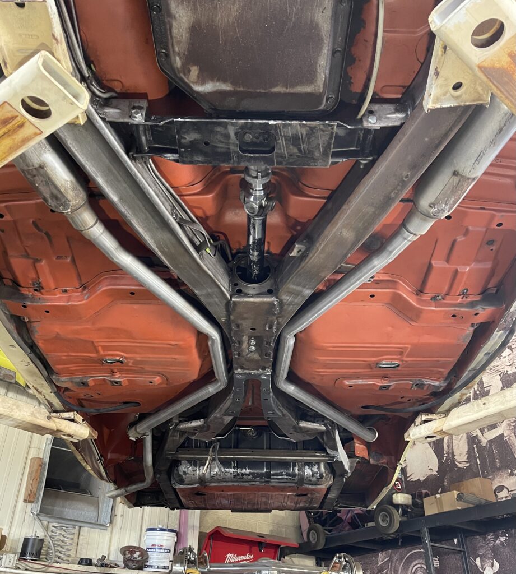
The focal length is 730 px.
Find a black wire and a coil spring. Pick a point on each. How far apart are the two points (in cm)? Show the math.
Black wire: at (95, 410), depth ≈ 305.6 cm
Coil spring: at (61, 542), depth ≈ 460.2 cm
Offset across the image ≈ 122.8 cm
Depth offset = 460.2 - 305.6 = 154.6 cm
Distance = √(offset across the image² + depth offset²) = √(122.8² + 154.6²) = 197.4 cm
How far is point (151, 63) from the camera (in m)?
1.971
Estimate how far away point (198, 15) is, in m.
1.856
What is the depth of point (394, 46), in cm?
196.5
